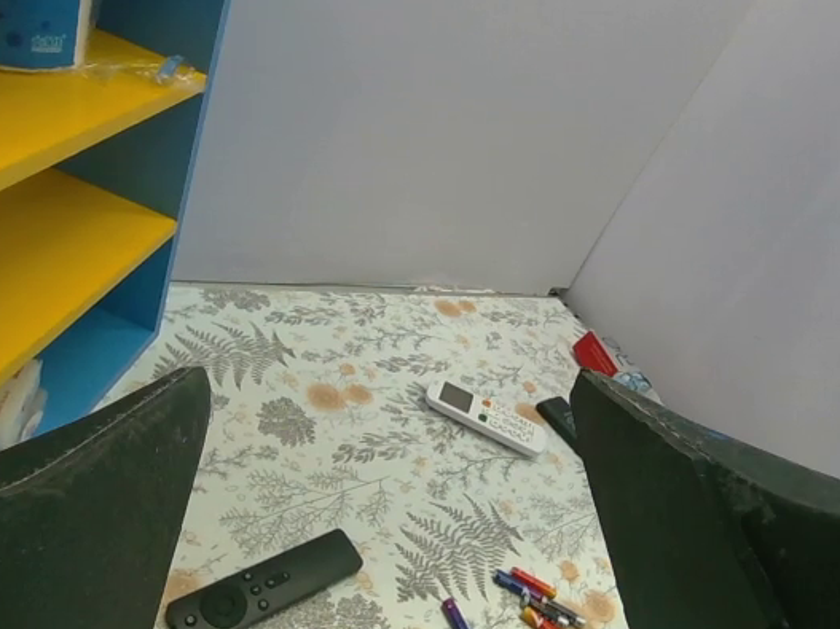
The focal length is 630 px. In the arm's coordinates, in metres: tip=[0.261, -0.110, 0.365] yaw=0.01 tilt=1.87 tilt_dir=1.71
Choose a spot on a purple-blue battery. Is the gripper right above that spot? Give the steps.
Purple-blue battery: pixel (458, 621)
Going straight down, the gripper lands: below the picture
Offset right in the picture ~ 0.185 m
Offset up in the picture ~ 0.170 m
Picture right, in the arm's axes = (cos(yaw), sin(yaw)) = (cos(0.01), sin(0.01)) = (1.000, 0.010)
Picture up, in the arm's axes = (-sin(yaw), cos(yaw)) = (-0.010, 1.000)
Move = offset right * picture right + offset up * picture up = 0.185 * (1.000, 0.010) + 0.170 * (-0.010, 1.000) = (0.183, 0.172) m
Goal = tip + move = (0.261, -0.110) + (0.183, 0.172) = (0.444, 0.062) m
Length of the move = sqrt(0.183**2 + 0.172**2) = 0.251 m
Lined up (within 0.02 m)? 0.251 >= 0.02, so no
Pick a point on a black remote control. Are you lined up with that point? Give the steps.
Black remote control: pixel (206, 617)
Going straight down, the gripper lands: below the picture
Offset right in the picture ~ -0.007 m
Offset up in the picture ~ 0.128 m
Picture right, in the arm's axes = (cos(yaw), sin(yaw)) = (cos(0.01), sin(0.01)) = (1.000, 0.010)
Picture up, in the arm's axes = (-sin(yaw), cos(yaw)) = (-0.010, 1.000)
Move = offset right * picture right + offset up * picture up = -0.007 * (1.000, 0.010) + 0.128 * (-0.010, 1.000) = (-0.008, 0.128) m
Goal = tip + move = (0.261, -0.110) + (-0.008, 0.128) = (0.253, 0.018) m
Length of the move = sqrt((-0.008)**2 + 0.128**2) = 0.128 m
Lined up (within 0.02 m)? 0.128 >= 0.02, so no
